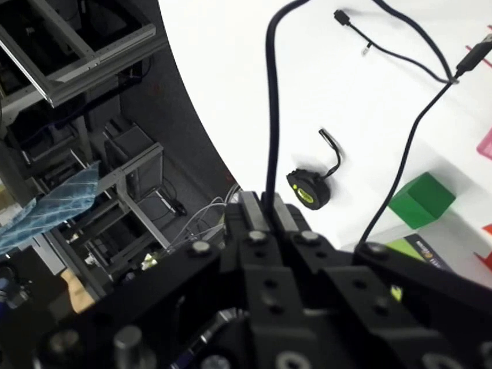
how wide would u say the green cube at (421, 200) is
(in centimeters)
7.2
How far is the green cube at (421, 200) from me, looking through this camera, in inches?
22.6
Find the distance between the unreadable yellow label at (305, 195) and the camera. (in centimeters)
82.2
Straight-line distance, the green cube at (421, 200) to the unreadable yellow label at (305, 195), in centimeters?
26.5
